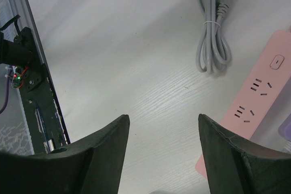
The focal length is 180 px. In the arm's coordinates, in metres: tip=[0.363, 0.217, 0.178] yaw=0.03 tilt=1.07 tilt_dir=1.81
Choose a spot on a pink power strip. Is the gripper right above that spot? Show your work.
Pink power strip: at (263, 93)
Spot straight below the gripper: (198, 119)
Gap right in the image ≈ 0.095 m
Gap up in the image ≈ 0.034 m
Image right, in the arm's axes = (cos(yaw), sin(yaw)) = (cos(0.03), sin(0.03)) = (1.000, 0.030)
Image up, in the arm's axes = (-sin(yaw), cos(yaw)) = (-0.030, 1.000)
Move = gap right * image right + gap up * image up = 0.095 * (1.000, 0.030) + 0.034 * (-0.030, 1.000) = (0.094, 0.037) m
Goal = tip + move = (0.363, 0.217) + (0.094, 0.037) = (0.457, 0.254) m
Length of the move = sqrt(0.094^2 + 0.037^2) = 0.101 m
Lined up (within 0.02 m)? 0.101 >= 0.02, so no
